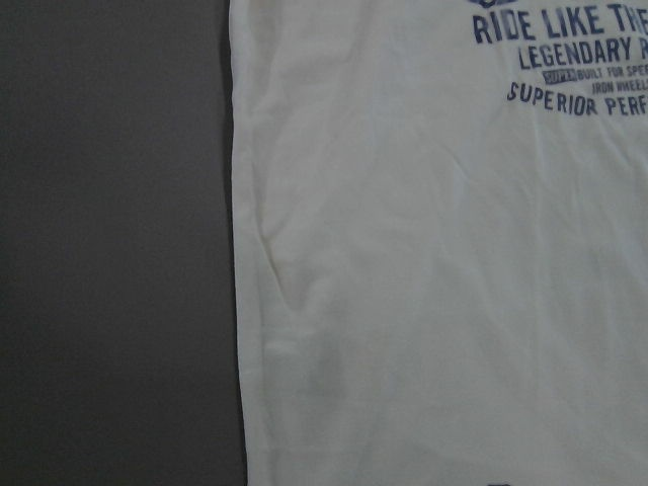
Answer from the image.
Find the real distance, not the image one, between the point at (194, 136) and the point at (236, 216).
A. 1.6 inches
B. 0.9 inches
A
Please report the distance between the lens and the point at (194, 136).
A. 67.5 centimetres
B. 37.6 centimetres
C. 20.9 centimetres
C
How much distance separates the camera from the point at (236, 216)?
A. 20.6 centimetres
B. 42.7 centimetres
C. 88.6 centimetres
A
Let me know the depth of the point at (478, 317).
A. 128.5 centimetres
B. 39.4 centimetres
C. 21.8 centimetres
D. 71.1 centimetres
C
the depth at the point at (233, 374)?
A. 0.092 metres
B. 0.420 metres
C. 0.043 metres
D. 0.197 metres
D
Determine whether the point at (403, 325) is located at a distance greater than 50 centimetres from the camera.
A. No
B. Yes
A
